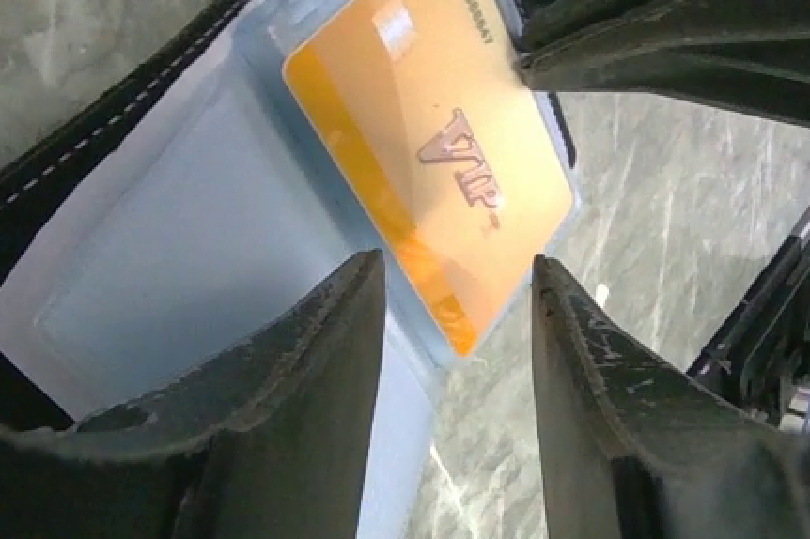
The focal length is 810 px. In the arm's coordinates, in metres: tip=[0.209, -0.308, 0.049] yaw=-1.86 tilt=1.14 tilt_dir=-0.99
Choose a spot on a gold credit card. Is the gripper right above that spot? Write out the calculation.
Gold credit card: at (438, 141)
Spot straight below the gripper: (315, 242)
Error right in the image ≈ 0.017 m
Error up in the image ≈ 0.022 m
Image right, in the arm's axes = (cos(yaw), sin(yaw)) = (cos(-1.86), sin(-1.86)) = (-0.285, -0.958)
Image up, in the arm's axes = (-sin(yaw), cos(yaw)) = (0.958, -0.285)
Move = error right × image right + error up × image up = 0.017 × (-0.285, -0.958) + 0.022 × (0.958, -0.285) = (0.016, -0.023) m
Goal = tip + move = (0.209, -0.308) + (0.016, -0.023) = (0.225, -0.331) m
Distance to move = √(0.016² + (-0.023)²) = 0.028 m
Lined up (within 0.02 m)? 0.028 ≥ 0.02, so no
